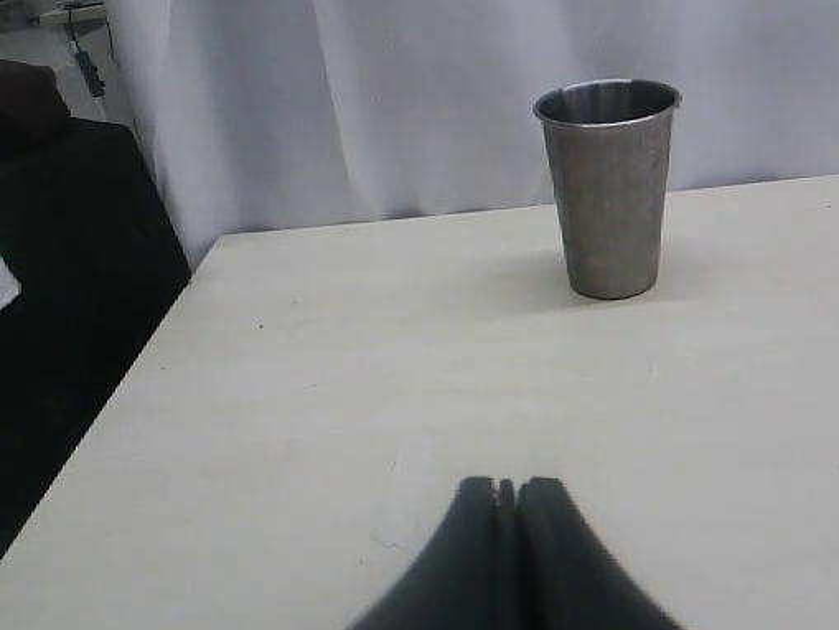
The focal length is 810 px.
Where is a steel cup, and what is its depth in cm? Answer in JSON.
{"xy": [609, 185], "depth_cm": 48.7}
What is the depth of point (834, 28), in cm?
61.8
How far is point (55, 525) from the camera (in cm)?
40.7
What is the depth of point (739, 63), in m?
0.631
